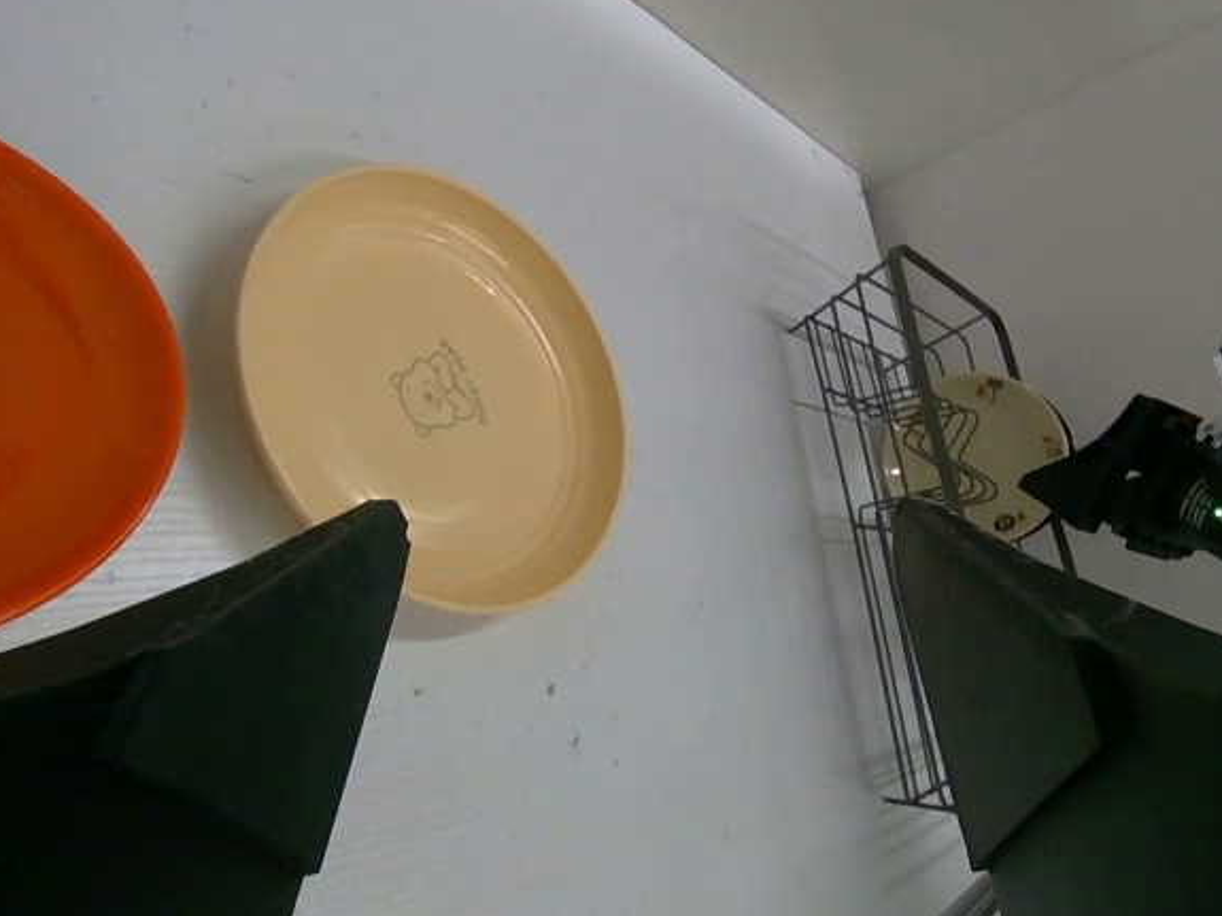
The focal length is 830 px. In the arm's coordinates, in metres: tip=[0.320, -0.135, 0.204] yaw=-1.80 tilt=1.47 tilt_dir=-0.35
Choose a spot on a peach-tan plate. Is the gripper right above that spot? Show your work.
Peach-tan plate: pixel (426, 381)
Spot straight below the gripper: (179, 681)
Gap right in the picture: about 0.063 m
Gap up in the picture: about 0.140 m
Picture right, in the arm's axes = (cos(yaw), sin(yaw)) = (cos(-1.80), sin(-1.80)) = (-0.227, -0.974)
Picture up, in the arm's axes = (-sin(yaw), cos(yaw)) = (0.974, -0.227)
Move = gap right * picture right + gap up * picture up = 0.063 * (-0.227, -0.974) + 0.140 * (0.974, -0.227) = (0.122, -0.093) m
Target = tip + move = (0.320, -0.135) + (0.122, -0.093) = (0.442, -0.228) m
Length of the move = sqrt(0.122^2 + (-0.093)^2) = 0.153 m
Lined up (within 0.02 m)? 0.153 >= 0.02, so no
